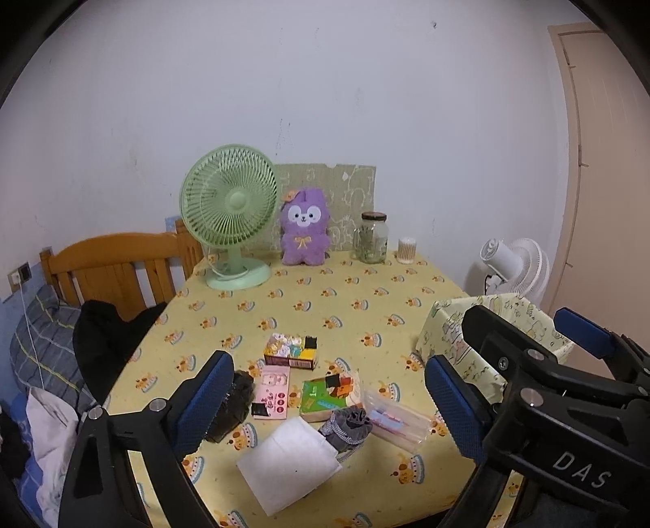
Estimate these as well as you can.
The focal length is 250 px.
From the camera's view, which side of the green desk fan should I push, right or left, to slide it toward the green packet at (329, 392)?
=> Left
Counting pixel columns from the left edge, does the green desk fan sit in a lower-numbered column than the green packet at (329, 392)?
=> Yes
